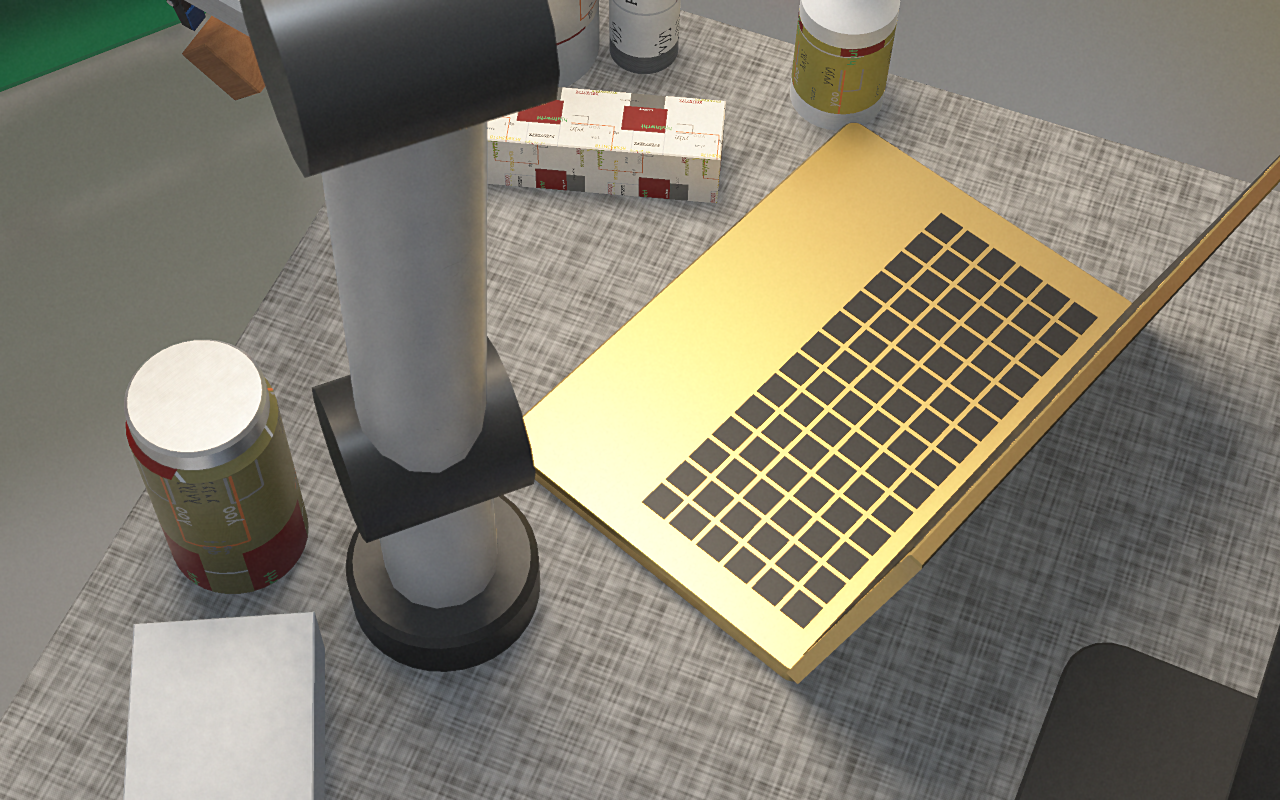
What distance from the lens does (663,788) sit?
38.14 inches

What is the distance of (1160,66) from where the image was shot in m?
2.275

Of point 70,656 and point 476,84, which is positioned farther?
point 70,656

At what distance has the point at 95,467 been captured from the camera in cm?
196.5

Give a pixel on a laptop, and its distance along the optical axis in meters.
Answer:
(834, 393), 1.081 meters

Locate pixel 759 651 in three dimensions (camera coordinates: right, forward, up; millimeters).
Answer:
(61, 999, -128)

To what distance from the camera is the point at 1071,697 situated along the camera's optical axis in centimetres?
98.7

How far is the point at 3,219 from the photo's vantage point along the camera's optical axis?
2.132 metres

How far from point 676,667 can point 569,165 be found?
31.7 centimetres

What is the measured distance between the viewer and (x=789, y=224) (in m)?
1.145

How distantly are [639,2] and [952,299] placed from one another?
0.259 meters

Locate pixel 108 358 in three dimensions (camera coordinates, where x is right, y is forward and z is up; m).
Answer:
(-0.551, 2.036, 0.043)

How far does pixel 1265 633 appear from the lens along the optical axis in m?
1.019

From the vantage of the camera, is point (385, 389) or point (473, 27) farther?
point (385, 389)

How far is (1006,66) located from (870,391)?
50.56 inches

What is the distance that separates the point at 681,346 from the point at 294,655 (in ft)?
0.929

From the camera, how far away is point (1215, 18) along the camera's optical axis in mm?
2317

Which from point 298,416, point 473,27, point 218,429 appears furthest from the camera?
point 298,416
